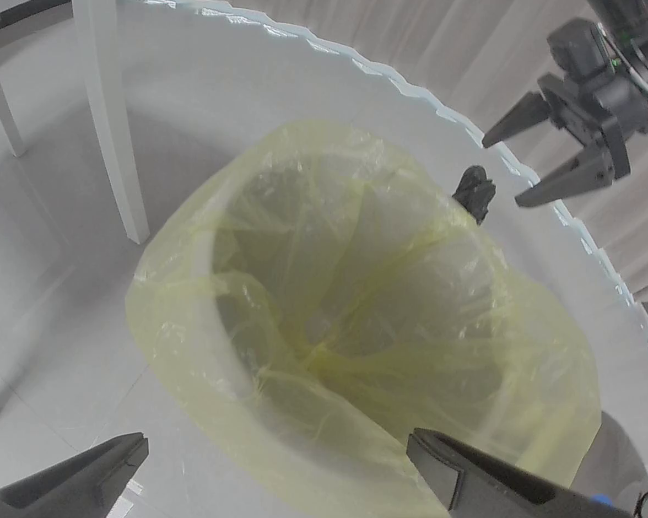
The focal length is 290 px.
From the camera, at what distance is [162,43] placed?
751 millimetres

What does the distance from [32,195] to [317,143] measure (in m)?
0.496

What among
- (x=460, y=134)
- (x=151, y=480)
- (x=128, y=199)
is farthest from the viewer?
(x=460, y=134)

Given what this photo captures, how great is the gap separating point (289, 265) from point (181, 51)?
956 millimetres

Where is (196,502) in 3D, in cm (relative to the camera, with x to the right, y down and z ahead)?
(-13.1, 26.9, 22.4)

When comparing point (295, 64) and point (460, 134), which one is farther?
point (460, 134)

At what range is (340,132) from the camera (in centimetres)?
21.5

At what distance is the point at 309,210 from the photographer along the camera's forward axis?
208 mm

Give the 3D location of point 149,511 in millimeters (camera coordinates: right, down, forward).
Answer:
(-180, 274, 198)

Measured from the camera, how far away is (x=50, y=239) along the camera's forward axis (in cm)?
30.7

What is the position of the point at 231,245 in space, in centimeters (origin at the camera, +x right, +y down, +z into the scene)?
(-5.1, -0.8, 15.3)

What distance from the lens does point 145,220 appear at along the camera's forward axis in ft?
1.126

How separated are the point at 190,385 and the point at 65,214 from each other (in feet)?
1.426

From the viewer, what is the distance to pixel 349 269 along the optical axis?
0.897ft

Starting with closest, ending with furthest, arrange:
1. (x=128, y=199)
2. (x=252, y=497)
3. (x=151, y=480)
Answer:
(x=151, y=480) → (x=252, y=497) → (x=128, y=199)

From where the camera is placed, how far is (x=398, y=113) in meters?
0.947

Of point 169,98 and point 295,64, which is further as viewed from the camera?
point 295,64

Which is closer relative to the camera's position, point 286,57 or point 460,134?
point 286,57

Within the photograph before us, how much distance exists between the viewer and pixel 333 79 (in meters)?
0.931

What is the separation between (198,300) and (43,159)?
0.570 m

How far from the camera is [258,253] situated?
0.184 meters

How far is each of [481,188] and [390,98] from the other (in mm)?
700

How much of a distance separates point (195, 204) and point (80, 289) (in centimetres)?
29.6
